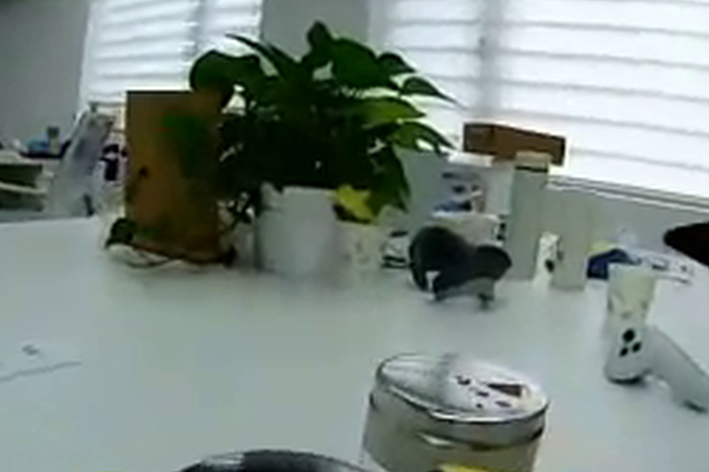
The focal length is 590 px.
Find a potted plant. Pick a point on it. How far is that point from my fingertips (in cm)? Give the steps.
Where the fingertips would meet: pixel (275, 445), depth ≈ 12.4 cm
Potted plant: pixel (314, 125), depth ≈ 79.7 cm
Ahead = object depth − fingertip depth = 79.7 − 12.4 = 67.3 cm
Right of the fingertips ≈ 4.0 cm
Down from the fingertips ≈ -17.3 cm
Distance = √(ahead² + right² + down²) = √(67.3² + 4.0² + (-17.3)²) = 69.6 cm
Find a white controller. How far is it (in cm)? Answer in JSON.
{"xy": [642, 351], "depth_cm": 48.2}
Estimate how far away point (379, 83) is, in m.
0.818
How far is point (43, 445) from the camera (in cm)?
31.3
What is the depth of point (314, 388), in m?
0.452
